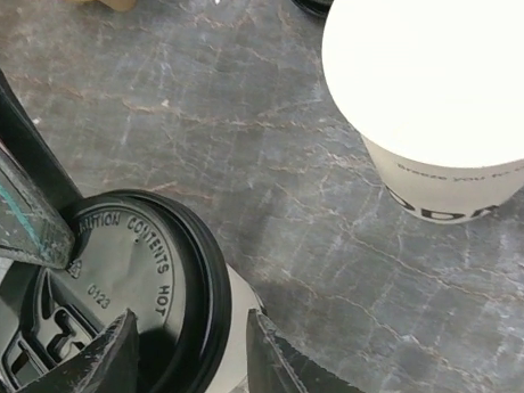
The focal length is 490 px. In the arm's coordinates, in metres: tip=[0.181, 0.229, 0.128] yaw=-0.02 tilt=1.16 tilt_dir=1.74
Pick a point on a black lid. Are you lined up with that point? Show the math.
Black lid: at (147, 267)
Spot straight below the gripper: (198, 326)
Error right in the picture ≈ -0.017 m
Error up in the picture ≈ 0.021 m
Picture right, in the arm's axes = (cos(yaw), sin(yaw)) = (cos(-0.02), sin(-0.02)) = (1.000, -0.020)
Picture up, in the arm's axes = (-sin(yaw), cos(yaw)) = (0.020, 1.000)
Move = error right * picture right + error up * picture up = -0.017 * (1.000, -0.020) + 0.021 * (0.020, 1.000) = (-0.017, 0.021) m
New position = tip + move = (0.181, 0.229) + (-0.017, 0.021) = (0.164, 0.250) m
Length of the move = sqrt((-0.017)^2 + 0.021^2) = 0.027 m
Lined up (within 0.02 m)? 0.027 >= 0.02, so no
